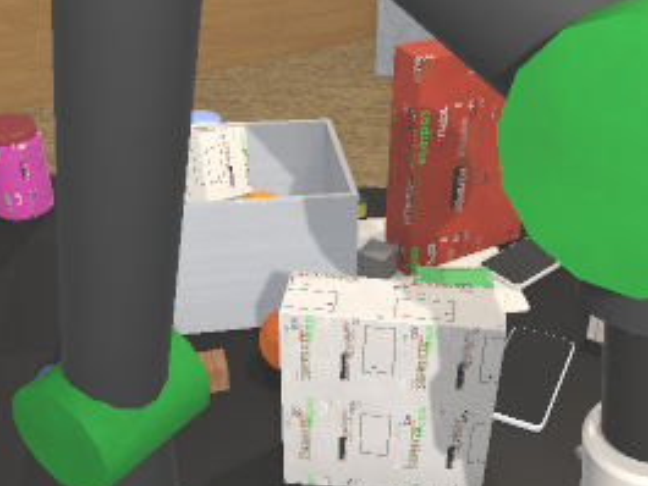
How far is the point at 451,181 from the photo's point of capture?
1050 millimetres

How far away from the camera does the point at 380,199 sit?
1.268m

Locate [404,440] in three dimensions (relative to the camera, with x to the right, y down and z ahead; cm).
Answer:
(7.3, 18.0, 75.8)

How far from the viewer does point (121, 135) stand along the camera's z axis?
0.441 m

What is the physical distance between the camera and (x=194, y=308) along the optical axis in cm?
98.0

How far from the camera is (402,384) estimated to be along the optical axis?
0.722m

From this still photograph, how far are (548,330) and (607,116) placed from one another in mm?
796

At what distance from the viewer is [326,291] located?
28.37 inches

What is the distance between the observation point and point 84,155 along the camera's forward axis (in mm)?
453

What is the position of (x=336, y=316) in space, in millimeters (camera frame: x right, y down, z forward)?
(11, 60, 693)

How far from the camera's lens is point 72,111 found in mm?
440

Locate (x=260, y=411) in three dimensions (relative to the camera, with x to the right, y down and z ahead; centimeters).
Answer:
(-6.5, 17.6, 89.1)

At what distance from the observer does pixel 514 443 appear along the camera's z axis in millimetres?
847

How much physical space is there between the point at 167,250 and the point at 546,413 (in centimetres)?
51.7

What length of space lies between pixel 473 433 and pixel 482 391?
0.051 metres
